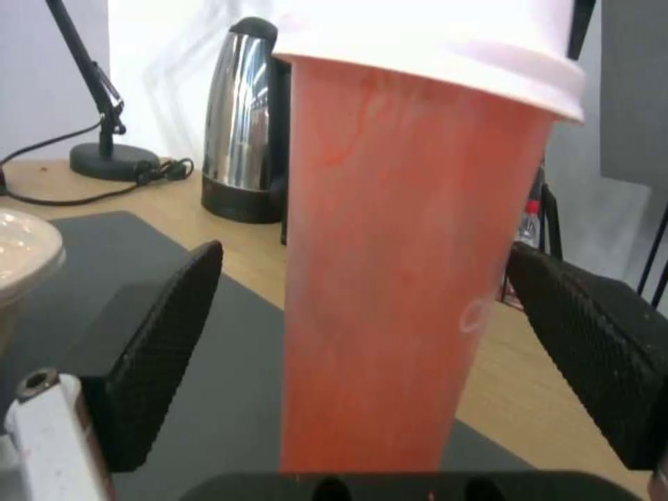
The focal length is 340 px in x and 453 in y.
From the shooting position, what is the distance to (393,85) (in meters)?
0.075

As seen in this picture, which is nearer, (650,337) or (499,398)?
(650,337)

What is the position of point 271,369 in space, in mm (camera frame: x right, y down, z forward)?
(-52, 75, 278)

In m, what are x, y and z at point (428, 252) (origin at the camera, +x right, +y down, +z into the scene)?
(0.024, 0.001, 0.085)

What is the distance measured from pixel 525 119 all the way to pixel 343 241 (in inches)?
1.93

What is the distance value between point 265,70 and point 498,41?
0.506 m

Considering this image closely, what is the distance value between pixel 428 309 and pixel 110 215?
0.510 metres

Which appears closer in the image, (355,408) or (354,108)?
(354,108)

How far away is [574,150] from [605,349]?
235.9cm

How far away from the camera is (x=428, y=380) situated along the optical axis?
9.8cm

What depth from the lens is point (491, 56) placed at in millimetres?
69

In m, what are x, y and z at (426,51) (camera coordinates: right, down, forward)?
(0.019, -0.031, 0.070)

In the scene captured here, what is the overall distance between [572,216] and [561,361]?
236.7 centimetres

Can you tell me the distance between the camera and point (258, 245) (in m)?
0.494

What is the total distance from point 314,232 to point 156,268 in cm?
33.9

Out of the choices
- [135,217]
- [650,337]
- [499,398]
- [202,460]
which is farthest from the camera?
[135,217]

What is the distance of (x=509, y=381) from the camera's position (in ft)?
1.106

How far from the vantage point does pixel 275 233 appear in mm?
549

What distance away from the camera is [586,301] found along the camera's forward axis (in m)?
0.090

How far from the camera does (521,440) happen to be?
270mm

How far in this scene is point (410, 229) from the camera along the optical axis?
0.084 meters

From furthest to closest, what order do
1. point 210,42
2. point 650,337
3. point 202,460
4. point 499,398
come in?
point 210,42, point 499,398, point 202,460, point 650,337
